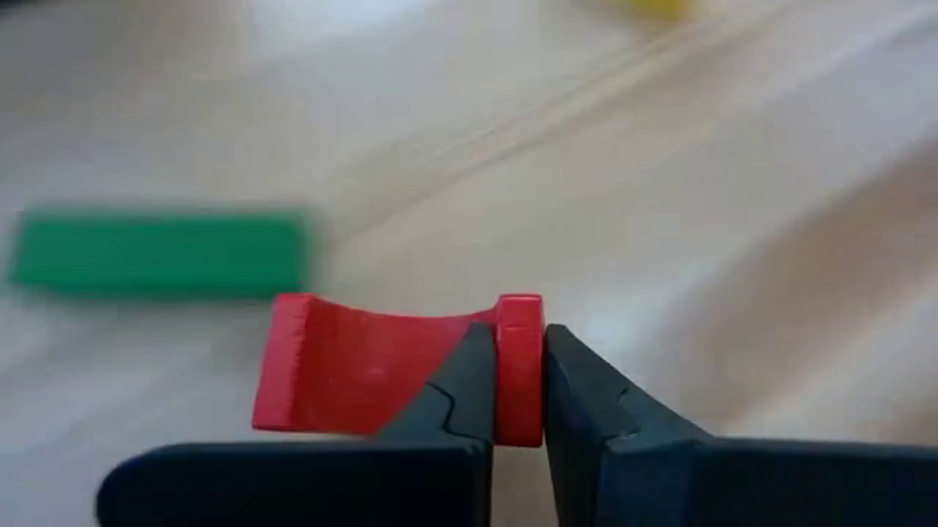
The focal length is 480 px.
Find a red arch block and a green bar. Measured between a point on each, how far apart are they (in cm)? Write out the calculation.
Red arch block: pixel (373, 365), depth ≈ 10.4 cm
Green bar: pixel (161, 252), depth ≈ 12.8 cm
Gap across the image ≈ 6.8 cm
Depth gap = 12.8 - 10.4 = 2.4 cm
Total distance = √(gap across the image² + depth gap²) = √(6.8² + 2.4²) = 7.2 cm
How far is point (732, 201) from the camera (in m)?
0.167
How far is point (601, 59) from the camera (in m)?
0.176
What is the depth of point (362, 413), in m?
0.101
